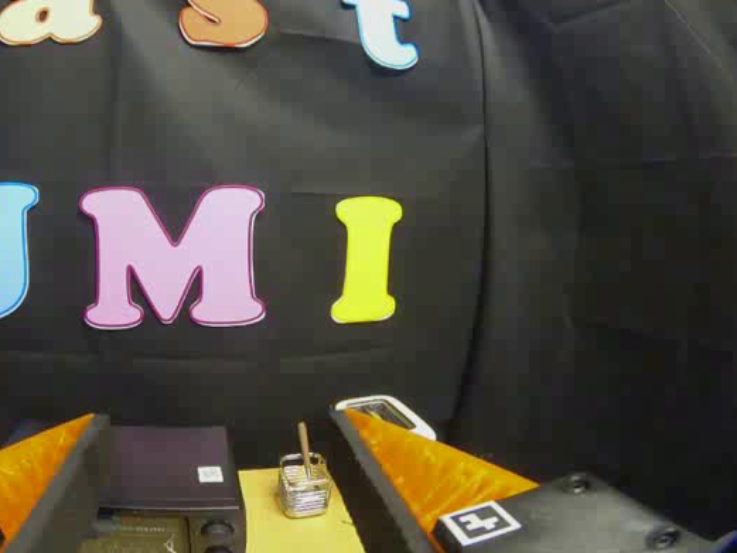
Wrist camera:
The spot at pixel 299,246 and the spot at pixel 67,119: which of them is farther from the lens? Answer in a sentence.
Between the spot at pixel 299,246 and the spot at pixel 67,119, the more distant from the lens is the spot at pixel 299,246.
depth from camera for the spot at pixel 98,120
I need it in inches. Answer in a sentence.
The distance from the camera to the spot at pixel 98,120 is 25.9 in.
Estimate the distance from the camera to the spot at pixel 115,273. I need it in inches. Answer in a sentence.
The spot at pixel 115,273 lies at roughly 28.3 in from the camera.
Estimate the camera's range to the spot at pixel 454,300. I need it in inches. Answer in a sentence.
The spot at pixel 454,300 is at a depth of 42.8 in.
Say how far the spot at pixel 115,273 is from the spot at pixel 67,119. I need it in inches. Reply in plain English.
Straight-line distance, the spot at pixel 115,273 to the spot at pixel 67,119: 13.4 in.
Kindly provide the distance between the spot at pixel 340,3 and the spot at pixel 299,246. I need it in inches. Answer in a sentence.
A string stretched from the spot at pixel 340,3 to the spot at pixel 299,246 would measure 24.8 in.
